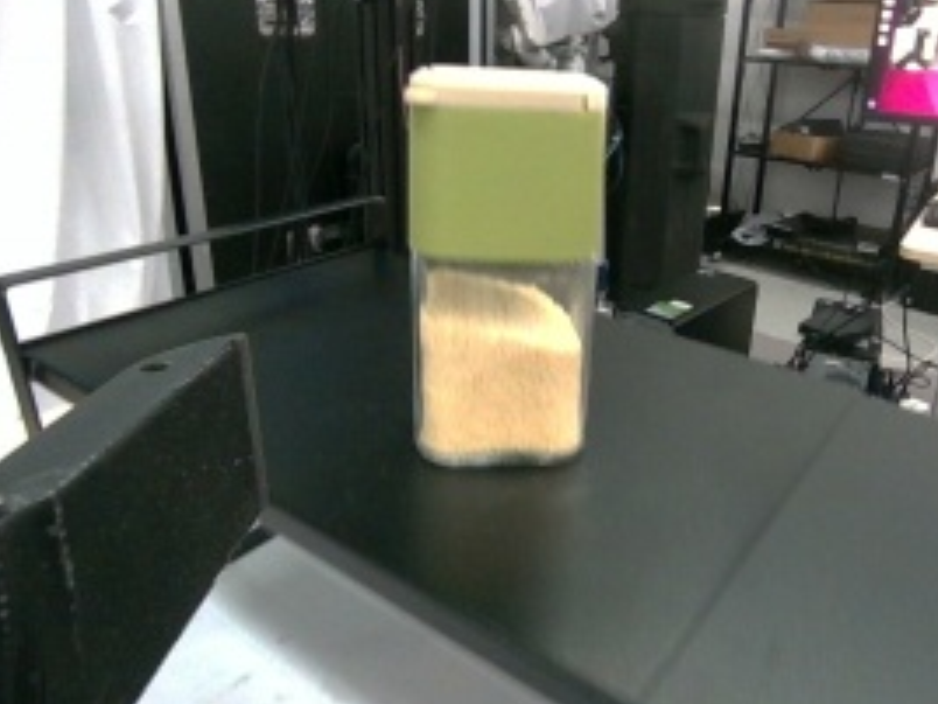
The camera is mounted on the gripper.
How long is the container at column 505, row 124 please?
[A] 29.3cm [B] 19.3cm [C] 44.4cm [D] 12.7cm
D

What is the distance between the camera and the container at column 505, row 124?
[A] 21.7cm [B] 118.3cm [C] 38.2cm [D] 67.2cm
A

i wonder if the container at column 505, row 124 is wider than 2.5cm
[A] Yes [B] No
A

